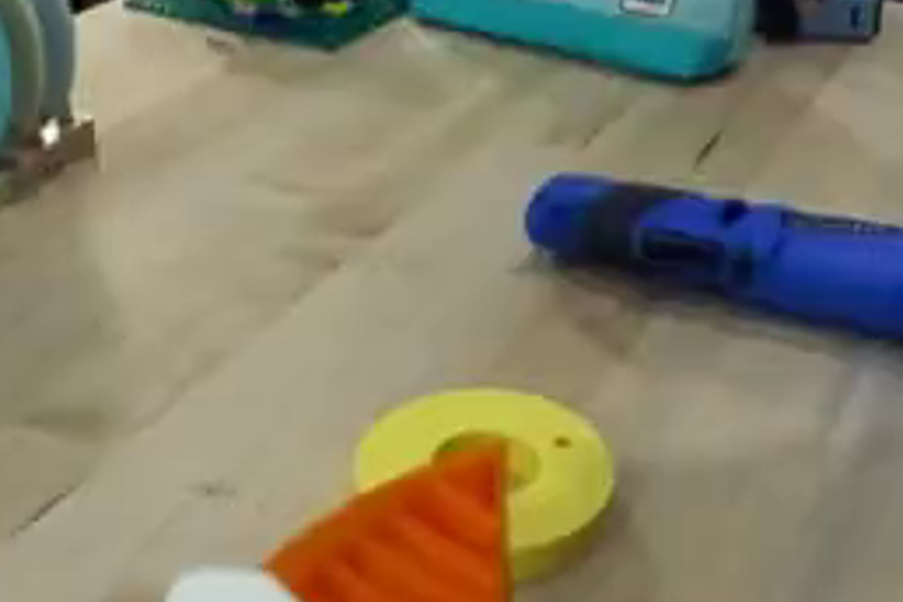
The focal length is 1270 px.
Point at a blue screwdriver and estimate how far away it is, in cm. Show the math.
Pixel: (838, 271)
Edges: (783, 314), (803, 215)
Apparent size = √((803 − 783)² + (314 − 215)²) = 101 px
Real size ≈ 4.2 cm
Depth = focal length × real size ÷ apparent size = 1270 × 4.2 ÷ 101 = 52.8 cm
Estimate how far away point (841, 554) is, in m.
0.427
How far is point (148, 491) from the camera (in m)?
0.439
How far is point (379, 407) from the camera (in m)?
0.484
